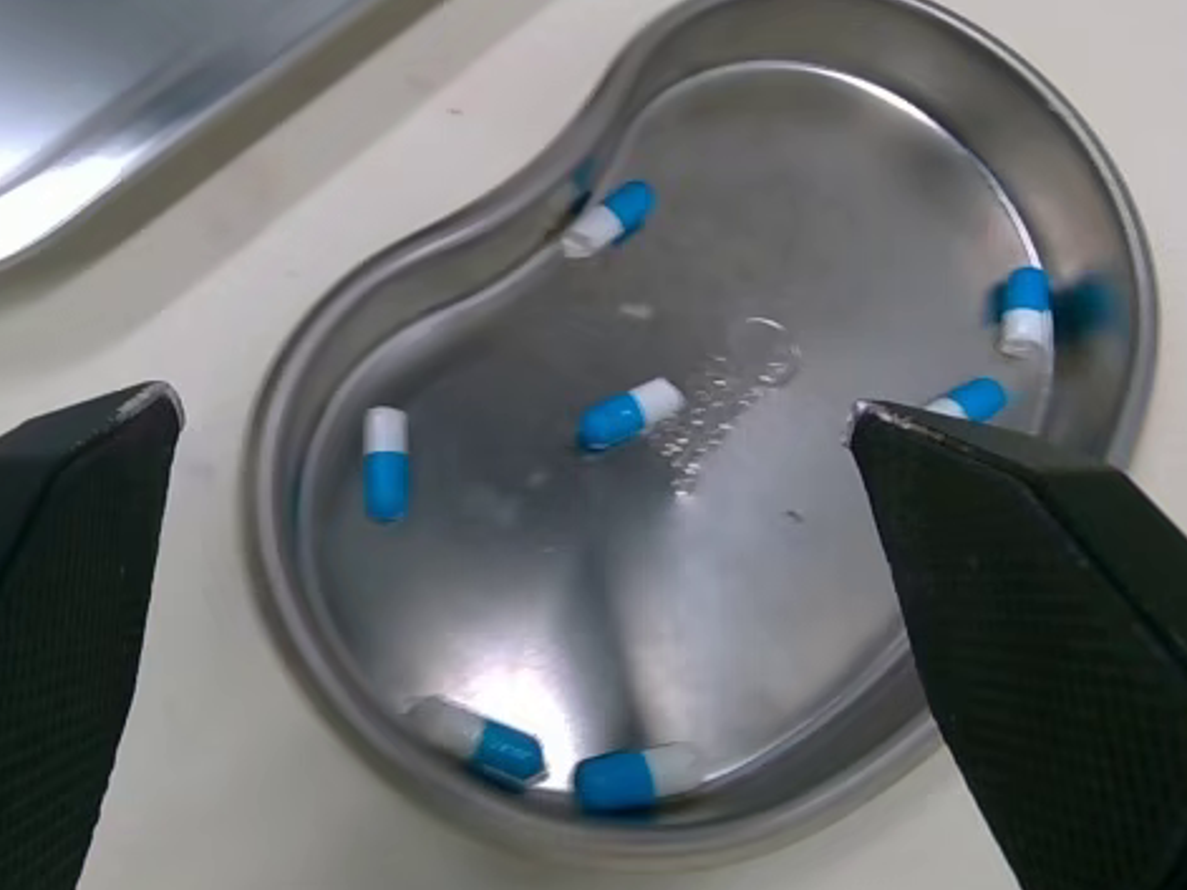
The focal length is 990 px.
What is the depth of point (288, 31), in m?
0.195
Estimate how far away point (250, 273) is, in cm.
19.6
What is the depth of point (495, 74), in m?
0.216
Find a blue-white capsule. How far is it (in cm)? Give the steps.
Pixel: (621, 213)
Edge pixels: (565, 251), (653, 192)
Size in the image = sqrt((653 - 565)^2 + (251 - 192)^2) = 106 px
True size: about 2.2 cm
Depth = focal length * true size / size in the image = 990 * 2.2 / 106 = 20.5 cm
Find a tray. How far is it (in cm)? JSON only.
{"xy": [855, 160], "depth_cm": 21.1}
